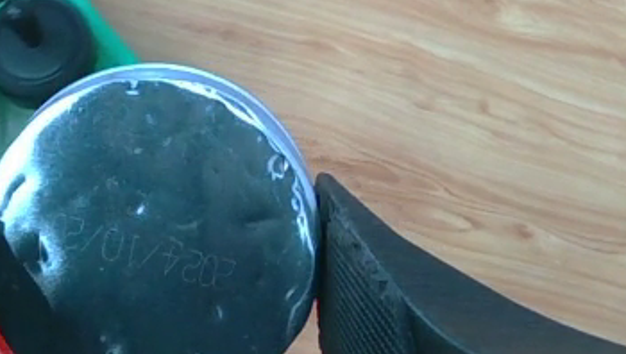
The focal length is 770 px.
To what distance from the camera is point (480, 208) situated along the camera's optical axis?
50.4 cm

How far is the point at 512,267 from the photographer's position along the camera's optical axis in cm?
49.5

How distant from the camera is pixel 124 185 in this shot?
0.119 m

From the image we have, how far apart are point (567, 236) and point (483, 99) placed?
0.099 m

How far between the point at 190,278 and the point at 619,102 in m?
0.469

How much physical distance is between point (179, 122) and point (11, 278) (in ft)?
0.119

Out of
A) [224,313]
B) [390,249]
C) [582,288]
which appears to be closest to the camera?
[390,249]

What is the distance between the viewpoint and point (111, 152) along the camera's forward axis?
4.67 inches

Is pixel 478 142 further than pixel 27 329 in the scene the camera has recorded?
Yes

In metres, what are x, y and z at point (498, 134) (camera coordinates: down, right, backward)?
(-0.029, 0.116, -0.519)

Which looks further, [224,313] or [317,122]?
[317,122]

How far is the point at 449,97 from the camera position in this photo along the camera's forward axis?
525 mm

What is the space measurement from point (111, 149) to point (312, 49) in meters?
0.419

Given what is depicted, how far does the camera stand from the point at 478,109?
0.524 metres

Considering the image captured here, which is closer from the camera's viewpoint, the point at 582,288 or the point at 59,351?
the point at 59,351

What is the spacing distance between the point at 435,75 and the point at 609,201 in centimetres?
12.9

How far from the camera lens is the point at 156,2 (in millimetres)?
528

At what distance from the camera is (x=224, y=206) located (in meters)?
0.122

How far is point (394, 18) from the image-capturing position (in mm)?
540

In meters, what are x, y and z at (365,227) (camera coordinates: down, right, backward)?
(0.007, 0.007, -0.116)

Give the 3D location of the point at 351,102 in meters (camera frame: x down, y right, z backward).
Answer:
(-0.050, 0.024, -0.518)

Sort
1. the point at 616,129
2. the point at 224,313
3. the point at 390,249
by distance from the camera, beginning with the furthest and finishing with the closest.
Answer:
the point at 616,129 > the point at 224,313 > the point at 390,249

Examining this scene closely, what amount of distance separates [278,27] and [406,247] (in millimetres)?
442
